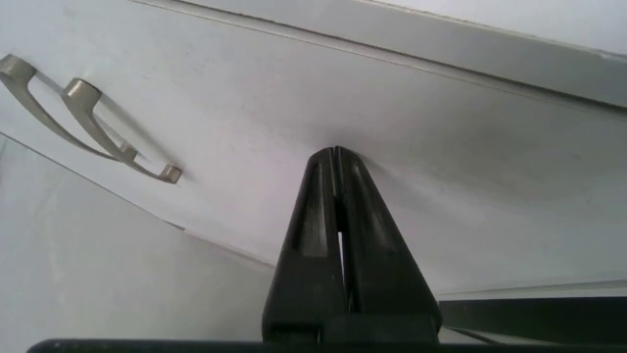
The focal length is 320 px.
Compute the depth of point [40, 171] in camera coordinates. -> 1049mm
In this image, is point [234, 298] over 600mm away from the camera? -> yes
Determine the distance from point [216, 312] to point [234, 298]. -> 62mm
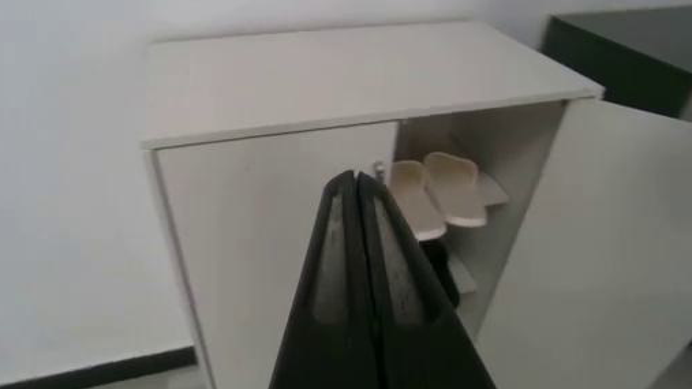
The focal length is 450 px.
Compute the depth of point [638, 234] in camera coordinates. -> 624mm
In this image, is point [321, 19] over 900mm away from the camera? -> no
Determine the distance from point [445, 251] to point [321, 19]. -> 518mm
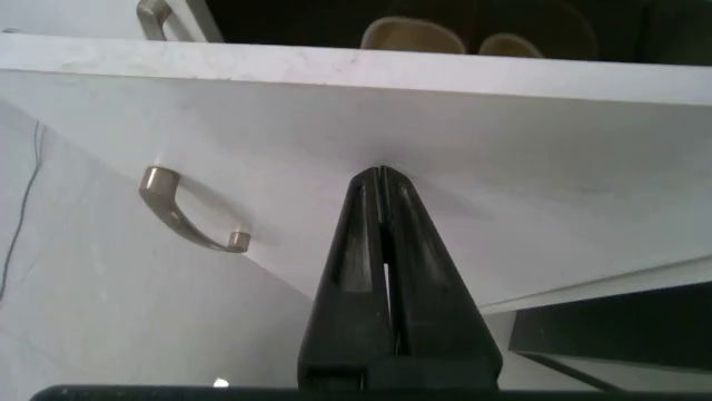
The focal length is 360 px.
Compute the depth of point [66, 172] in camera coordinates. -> 1084mm
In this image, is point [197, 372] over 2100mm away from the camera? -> no
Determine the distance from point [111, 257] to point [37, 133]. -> 512mm
